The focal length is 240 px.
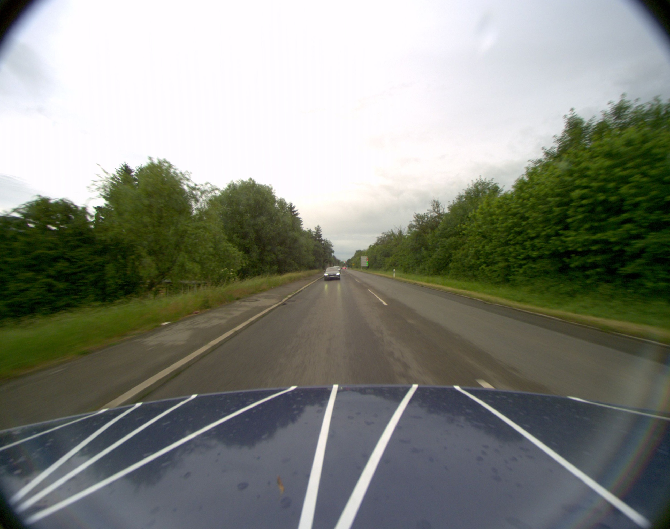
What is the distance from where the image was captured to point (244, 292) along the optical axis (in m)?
11.8

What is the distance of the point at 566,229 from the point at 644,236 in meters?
3.51

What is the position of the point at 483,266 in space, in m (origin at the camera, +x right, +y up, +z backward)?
(10.41, 0.07, -16.61)

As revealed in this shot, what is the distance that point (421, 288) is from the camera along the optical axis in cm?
1634

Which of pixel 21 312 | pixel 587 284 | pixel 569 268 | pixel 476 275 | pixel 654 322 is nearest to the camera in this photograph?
pixel 654 322

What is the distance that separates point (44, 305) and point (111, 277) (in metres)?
2.16

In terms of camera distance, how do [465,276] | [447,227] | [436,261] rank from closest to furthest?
[465,276] < [436,261] < [447,227]

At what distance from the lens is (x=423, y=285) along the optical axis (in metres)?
17.6

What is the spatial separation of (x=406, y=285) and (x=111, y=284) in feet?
58.2

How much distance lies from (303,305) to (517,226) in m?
12.4

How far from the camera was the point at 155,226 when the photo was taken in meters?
10.3

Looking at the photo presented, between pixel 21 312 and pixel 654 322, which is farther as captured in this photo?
pixel 21 312

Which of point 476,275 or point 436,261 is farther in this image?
point 436,261

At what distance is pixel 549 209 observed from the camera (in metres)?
10.5

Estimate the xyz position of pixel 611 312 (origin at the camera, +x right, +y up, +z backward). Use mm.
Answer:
(9144, -1519, -7815)

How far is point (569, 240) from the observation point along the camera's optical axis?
9.87m

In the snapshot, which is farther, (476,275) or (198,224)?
(476,275)

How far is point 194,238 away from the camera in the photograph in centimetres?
992

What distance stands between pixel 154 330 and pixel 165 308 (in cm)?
169

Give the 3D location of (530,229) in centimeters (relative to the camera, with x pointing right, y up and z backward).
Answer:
(1046, 202, -1267)

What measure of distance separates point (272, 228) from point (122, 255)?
13228 mm

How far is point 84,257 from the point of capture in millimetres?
9671

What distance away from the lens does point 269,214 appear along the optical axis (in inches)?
1002
